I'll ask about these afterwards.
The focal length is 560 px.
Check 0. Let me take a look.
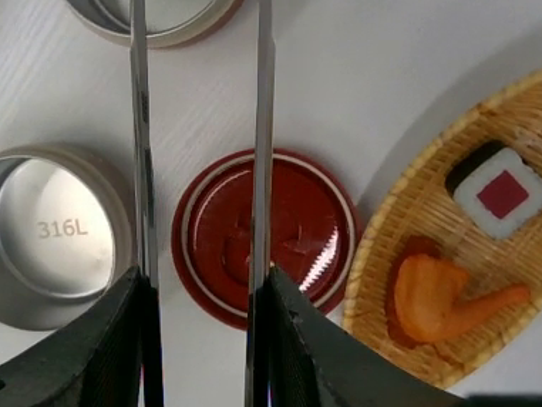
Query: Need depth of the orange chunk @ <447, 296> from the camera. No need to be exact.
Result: Approximately 12 inches.
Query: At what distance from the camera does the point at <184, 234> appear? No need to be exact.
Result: Approximately 14 inches.
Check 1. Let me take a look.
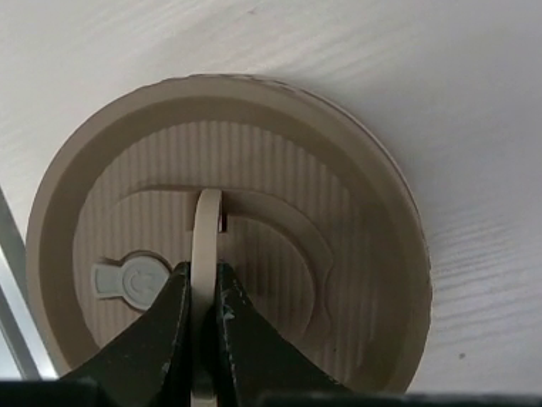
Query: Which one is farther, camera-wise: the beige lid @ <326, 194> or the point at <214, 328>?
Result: The beige lid @ <326, 194>.
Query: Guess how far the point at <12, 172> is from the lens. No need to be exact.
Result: Approximately 9 inches.
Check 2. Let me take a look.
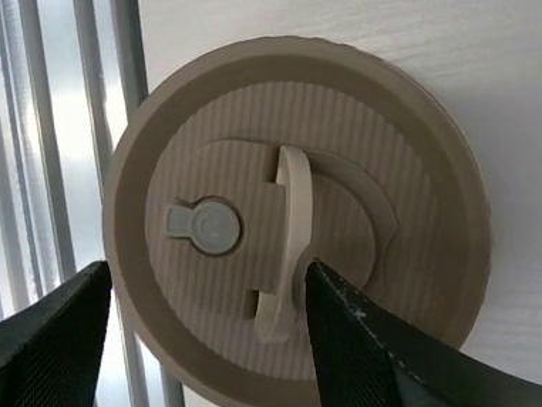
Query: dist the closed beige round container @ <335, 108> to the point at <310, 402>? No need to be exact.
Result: Approximately 3 inches.
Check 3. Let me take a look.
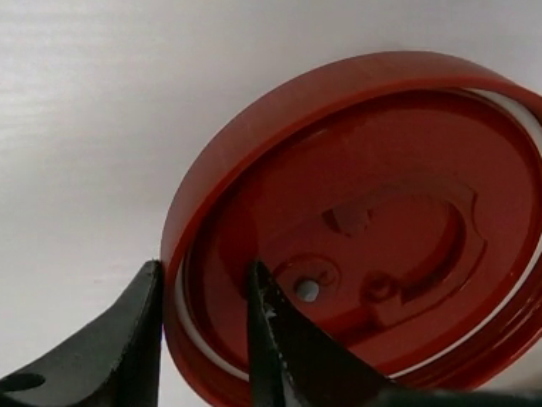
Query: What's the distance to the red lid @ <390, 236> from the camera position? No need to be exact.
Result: Approximately 6 inches.
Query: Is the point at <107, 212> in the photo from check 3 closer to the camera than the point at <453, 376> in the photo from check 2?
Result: No.
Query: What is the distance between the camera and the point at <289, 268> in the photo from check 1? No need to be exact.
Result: Approximately 6 inches.
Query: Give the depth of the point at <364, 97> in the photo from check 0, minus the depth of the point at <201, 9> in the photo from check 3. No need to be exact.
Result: 7 inches.
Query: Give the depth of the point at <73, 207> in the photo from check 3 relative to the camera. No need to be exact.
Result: Approximately 7 inches.
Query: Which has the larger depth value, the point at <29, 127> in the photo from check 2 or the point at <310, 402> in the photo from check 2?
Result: The point at <29, 127> in the photo from check 2.
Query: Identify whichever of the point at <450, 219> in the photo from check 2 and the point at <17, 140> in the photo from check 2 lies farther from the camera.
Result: The point at <17, 140> in the photo from check 2.
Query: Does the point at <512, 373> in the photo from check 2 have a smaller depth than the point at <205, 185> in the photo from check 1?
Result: No.
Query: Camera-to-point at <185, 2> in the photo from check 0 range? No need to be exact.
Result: Approximately 13 inches.
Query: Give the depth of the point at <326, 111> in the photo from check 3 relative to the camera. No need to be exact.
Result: Approximately 5 inches.
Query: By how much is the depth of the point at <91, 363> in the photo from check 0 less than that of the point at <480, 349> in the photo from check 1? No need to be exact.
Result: 5 inches.
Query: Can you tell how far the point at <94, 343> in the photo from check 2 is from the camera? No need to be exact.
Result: Approximately 5 inches.
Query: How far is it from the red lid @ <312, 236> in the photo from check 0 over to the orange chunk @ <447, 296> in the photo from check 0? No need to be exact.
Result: Approximately 3 inches.
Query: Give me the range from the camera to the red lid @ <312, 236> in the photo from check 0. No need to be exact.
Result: Approximately 14 inches.
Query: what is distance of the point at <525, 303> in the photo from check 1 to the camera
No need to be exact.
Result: Approximately 8 inches.
